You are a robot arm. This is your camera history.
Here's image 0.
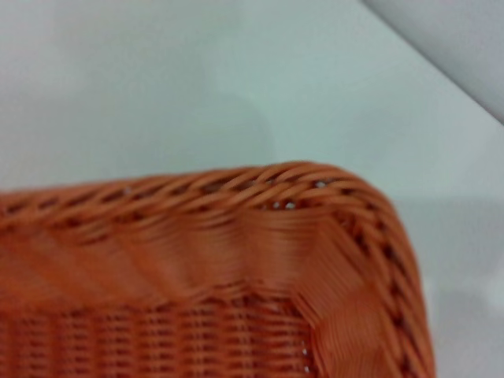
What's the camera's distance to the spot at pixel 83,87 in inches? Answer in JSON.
{"estimate_in": 12.5}
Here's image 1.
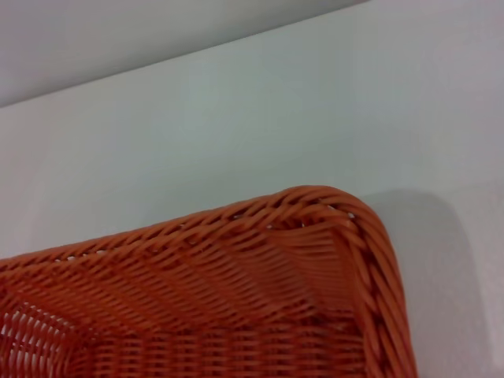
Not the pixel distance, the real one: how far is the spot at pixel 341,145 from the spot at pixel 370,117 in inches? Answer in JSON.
{"estimate_in": 1.1}
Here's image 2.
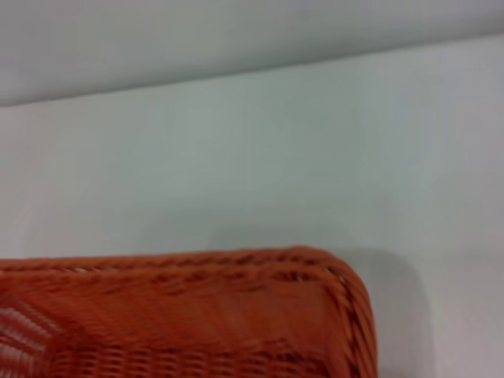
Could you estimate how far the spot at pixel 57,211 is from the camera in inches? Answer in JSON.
{"estimate_in": 18.1}
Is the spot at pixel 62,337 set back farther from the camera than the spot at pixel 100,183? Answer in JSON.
{"estimate": false}
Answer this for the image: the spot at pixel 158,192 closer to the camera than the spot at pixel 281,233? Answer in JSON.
{"estimate": false}
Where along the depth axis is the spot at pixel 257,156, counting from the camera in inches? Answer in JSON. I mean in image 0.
{"estimate_in": 12.5}
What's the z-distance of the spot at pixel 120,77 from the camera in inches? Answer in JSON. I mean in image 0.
{"estimate_in": 12.7}
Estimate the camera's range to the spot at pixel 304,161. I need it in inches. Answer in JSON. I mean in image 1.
{"estimate_in": 13.0}
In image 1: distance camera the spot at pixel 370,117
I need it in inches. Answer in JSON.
{"estimate_in": 12.7}
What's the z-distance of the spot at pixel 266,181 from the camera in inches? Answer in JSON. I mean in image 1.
{"estimate_in": 13.3}
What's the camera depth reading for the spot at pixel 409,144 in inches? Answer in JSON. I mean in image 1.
{"estimate_in": 11.9}
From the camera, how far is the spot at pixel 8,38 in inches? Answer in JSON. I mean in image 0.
{"estimate_in": 12.7}
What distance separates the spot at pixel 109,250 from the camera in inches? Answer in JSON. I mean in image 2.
{"estimate_in": 16.2}
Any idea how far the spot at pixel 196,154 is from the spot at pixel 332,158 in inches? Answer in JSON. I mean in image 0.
{"estimate_in": 3.6}
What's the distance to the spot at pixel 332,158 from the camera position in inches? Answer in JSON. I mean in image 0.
{"estimate_in": 12.7}
